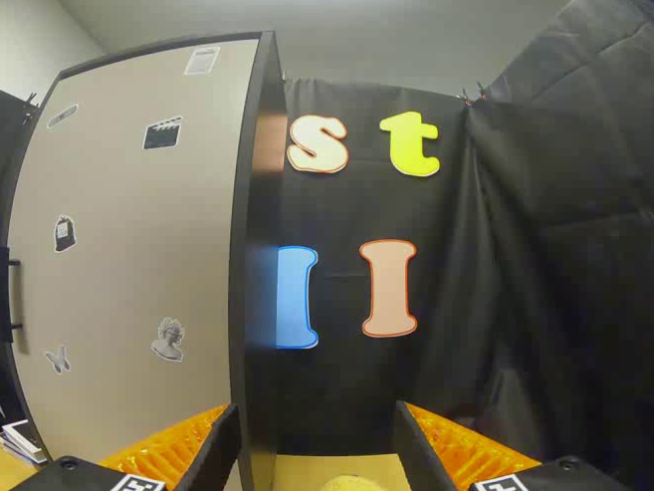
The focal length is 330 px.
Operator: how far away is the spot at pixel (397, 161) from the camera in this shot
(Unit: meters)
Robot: Depth: 1.047 m.
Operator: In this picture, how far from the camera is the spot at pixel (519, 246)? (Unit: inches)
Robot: Estimated at 25.7 in.
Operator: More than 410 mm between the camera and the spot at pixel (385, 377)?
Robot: Yes.
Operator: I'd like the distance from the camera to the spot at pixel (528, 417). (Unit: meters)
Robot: I'd say 0.533 m.
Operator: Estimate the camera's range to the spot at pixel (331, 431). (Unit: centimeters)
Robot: Somewhere near 93.4 cm.
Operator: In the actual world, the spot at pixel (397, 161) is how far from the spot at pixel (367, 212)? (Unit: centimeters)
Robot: Close to 23.5 cm.
